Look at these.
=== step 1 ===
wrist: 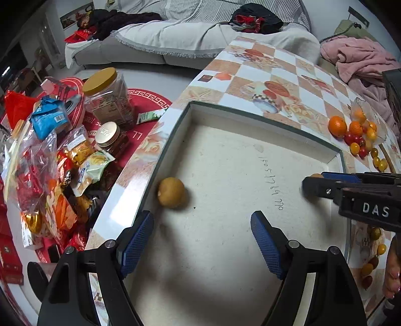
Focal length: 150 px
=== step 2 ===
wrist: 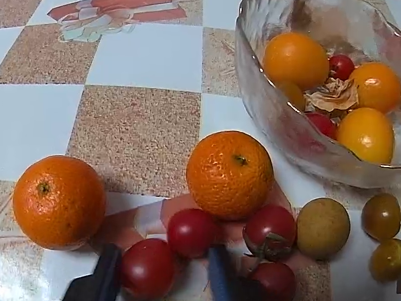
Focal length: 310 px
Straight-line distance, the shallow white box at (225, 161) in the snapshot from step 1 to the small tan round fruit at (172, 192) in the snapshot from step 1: 7.0 centimeters.
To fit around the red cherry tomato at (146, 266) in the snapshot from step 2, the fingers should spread 2.5 centimeters.
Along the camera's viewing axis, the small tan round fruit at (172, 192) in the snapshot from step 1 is 12.8 centimeters out.
